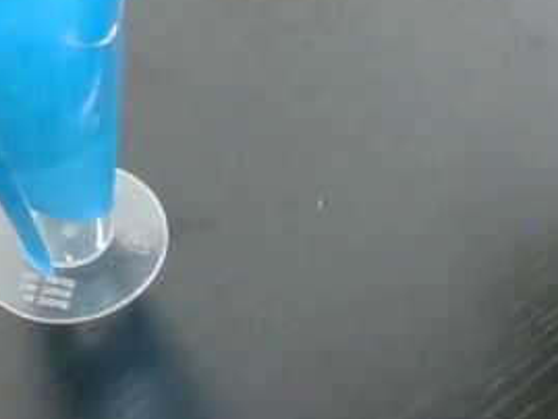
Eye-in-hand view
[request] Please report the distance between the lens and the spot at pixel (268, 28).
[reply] Approximately 38.5 cm.
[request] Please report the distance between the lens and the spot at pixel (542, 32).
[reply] Approximately 38.1 cm.
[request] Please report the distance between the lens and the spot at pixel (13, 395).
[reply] Approximately 31.0 cm.
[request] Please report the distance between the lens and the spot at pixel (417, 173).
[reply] Approximately 35.0 cm.
